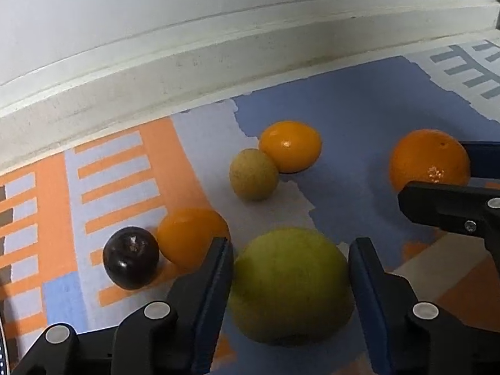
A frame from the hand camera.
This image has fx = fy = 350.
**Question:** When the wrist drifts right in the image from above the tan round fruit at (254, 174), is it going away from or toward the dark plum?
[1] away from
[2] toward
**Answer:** 1

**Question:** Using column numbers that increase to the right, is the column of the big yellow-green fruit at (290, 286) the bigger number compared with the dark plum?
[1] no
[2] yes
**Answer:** 2

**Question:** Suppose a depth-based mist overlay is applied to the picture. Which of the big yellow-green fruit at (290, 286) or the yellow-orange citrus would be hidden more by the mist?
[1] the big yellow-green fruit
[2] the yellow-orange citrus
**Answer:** 2

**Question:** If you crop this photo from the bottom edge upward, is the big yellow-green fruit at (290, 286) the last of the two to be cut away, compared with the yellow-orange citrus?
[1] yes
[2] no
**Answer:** 2

